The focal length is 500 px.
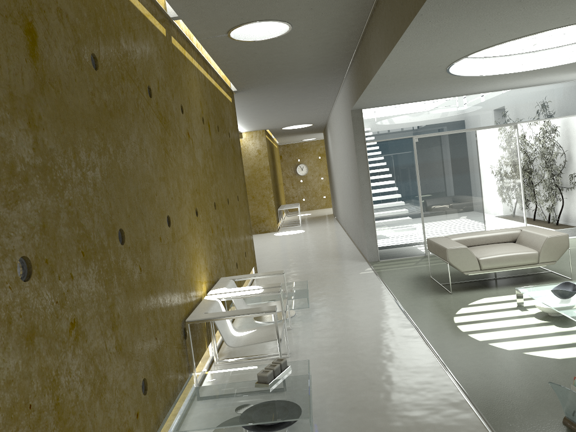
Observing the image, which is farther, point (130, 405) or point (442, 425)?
point (442, 425)

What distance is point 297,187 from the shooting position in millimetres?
23909

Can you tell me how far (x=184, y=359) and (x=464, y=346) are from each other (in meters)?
2.42

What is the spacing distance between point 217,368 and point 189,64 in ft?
10.4

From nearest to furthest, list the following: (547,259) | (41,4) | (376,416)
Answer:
(41,4)
(376,416)
(547,259)

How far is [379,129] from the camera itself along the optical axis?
8.72m

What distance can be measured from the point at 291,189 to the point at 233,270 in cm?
1750

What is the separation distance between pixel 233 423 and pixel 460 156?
23.1 ft

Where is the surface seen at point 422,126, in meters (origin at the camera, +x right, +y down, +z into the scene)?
(2.33, -1.56, 8.68)

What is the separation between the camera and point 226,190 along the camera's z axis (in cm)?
683

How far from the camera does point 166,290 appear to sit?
11.8 feet

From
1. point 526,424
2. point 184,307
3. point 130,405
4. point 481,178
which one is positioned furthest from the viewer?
point 481,178

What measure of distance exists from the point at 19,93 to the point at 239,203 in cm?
603

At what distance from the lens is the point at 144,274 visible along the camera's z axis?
3.18 metres

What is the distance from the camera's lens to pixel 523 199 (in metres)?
8.66

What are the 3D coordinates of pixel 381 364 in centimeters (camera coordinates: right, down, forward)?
(80, 126, 424)

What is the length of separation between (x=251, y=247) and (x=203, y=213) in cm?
363

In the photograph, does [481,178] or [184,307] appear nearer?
[184,307]

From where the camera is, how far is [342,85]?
952 centimetres

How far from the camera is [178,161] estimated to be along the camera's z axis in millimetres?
4396

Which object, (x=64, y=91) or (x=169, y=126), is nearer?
(x=64, y=91)

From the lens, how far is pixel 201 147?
18.1 ft

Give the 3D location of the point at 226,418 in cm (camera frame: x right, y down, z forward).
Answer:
(-36, 120, 296)
